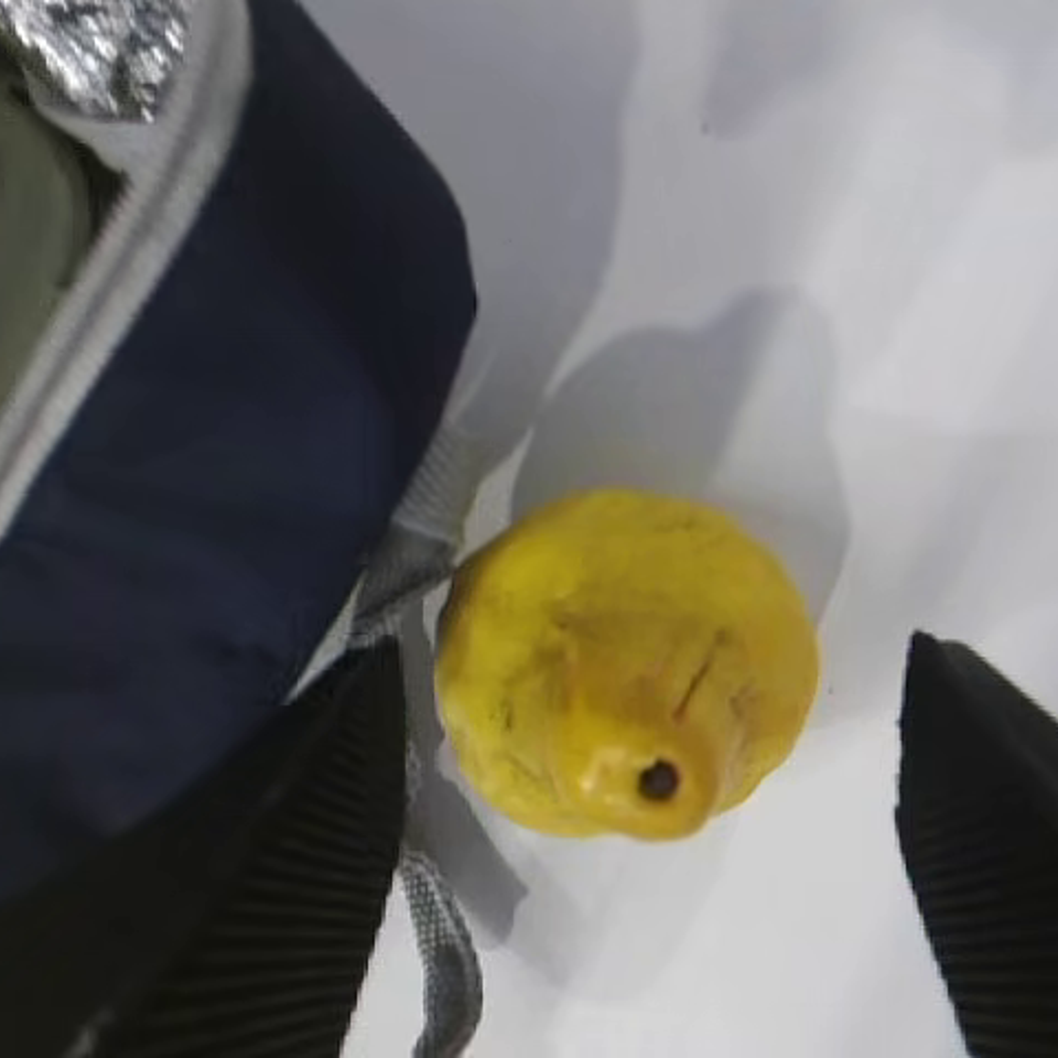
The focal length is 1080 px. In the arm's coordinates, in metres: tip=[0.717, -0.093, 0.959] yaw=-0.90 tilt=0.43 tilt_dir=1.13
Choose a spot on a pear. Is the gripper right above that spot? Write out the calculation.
Pear: at (624, 660)
Where the gripper would land: (732, 593)
Gap right in the image ≈ -0.017 m
Gap up in the image ≈ -0.008 m
Image right, in the arm's axes = (cos(yaw), sin(yaw)) = (cos(-0.90), sin(-0.90)) = (0.622, -0.783)
Image up, in the arm's axes = (-sin(yaw), cos(yaw)) = (0.783, 0.622)
Move = gap right · image right + gap up · image up = -0.017 · (0.622, -0.783) + (-0.008) · (0.783, 0.622) = (-0.017, 0.008) m
Goal = tip + move = (0.717, -0.093) + (-0.017, 0.008) = (0.700, -0.085) m
Distance to move = √((-0.017)² + 0.008²) = 0.019 m
Lined up (within 0.02 m)? 0.019 < 0.02, so yes
